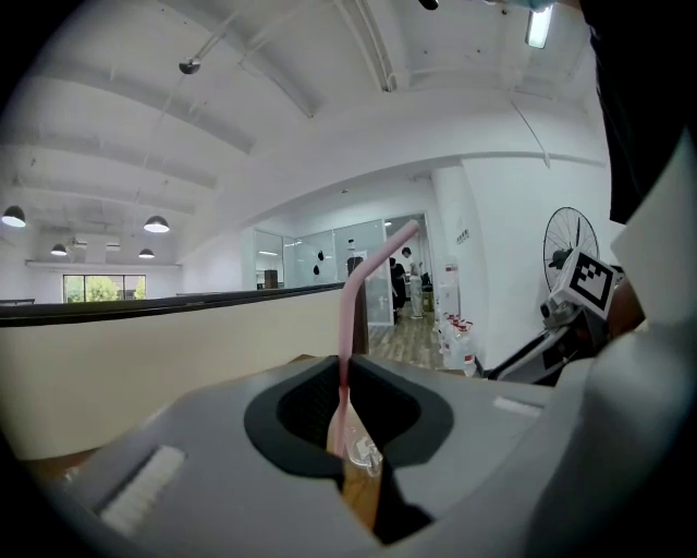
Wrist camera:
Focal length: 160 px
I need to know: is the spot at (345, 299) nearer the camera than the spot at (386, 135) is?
yes

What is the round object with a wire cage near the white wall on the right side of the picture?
It is a fan.

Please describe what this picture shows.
A wide-angle view from a gripper shows a pink bent straw held upright between its dark jaws, inside a bright white room with glass partitions and people in the background.

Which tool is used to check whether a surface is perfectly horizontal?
A spirit level

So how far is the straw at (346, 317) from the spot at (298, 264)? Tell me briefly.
About 4.49 meters.

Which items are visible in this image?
A pink straw, a gripper, a black-and-white square marker, a fan, clear bottles, hanging lamps, a window and people are visible.

